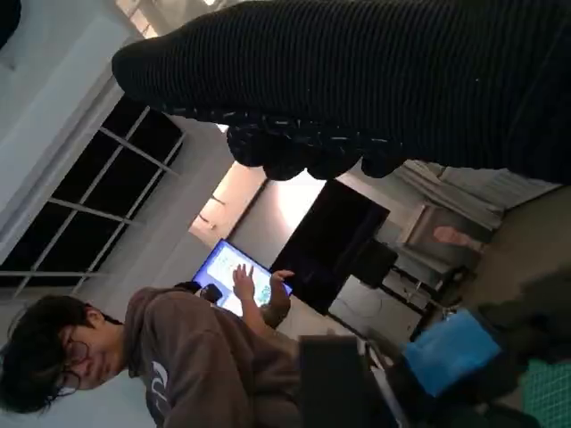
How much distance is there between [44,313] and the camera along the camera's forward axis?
74.7 cm

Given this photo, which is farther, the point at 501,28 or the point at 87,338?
the point at 87,338

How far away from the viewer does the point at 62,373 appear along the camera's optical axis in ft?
2.380

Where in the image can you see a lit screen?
(226, 266)

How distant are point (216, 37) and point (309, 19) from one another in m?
0.022

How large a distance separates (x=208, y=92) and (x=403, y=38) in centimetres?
4.5

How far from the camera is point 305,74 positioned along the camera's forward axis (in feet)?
0.247

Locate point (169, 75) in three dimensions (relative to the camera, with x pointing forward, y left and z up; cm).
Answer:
(8.8, 2.8, 3.4)

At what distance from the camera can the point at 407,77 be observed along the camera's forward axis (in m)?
0.068

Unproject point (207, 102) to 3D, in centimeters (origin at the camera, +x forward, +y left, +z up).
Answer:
(8.8, 1.9, 2.7)

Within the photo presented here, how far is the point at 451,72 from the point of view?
0.211 ft

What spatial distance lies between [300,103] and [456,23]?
33 millimetres

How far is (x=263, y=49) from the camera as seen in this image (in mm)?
78

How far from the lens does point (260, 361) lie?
2.496ft

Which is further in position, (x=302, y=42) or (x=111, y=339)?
(x=111, y=339)

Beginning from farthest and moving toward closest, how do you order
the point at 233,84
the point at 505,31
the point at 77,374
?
the point at 77,374 > the point at 233,84 > the point at 505,31

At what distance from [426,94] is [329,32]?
2.3cm

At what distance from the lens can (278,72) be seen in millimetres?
78
